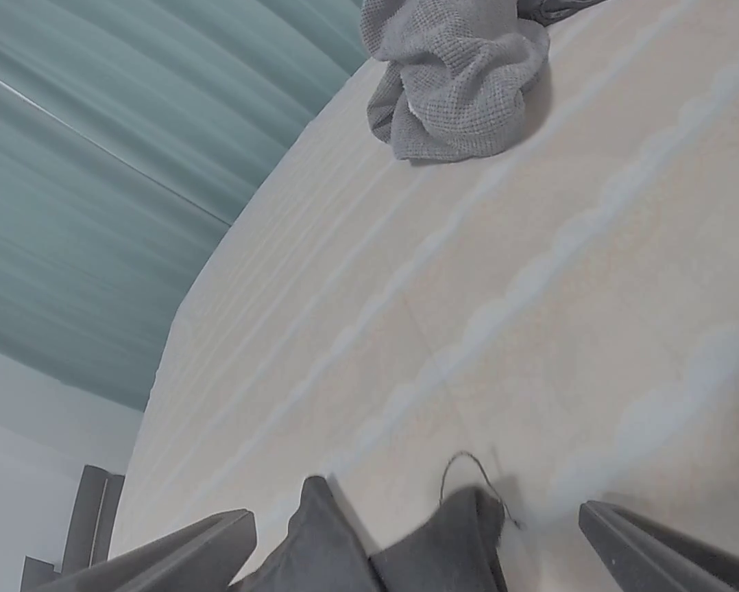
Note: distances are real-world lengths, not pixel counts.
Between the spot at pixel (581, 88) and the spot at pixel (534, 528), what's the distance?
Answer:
235mm
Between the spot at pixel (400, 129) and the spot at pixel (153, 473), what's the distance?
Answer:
652mm
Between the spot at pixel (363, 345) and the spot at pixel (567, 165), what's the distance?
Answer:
152mm
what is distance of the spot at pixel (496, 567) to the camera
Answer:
91mm
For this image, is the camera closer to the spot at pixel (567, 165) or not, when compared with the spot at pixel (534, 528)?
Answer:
no
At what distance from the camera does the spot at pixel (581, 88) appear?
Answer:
180mm
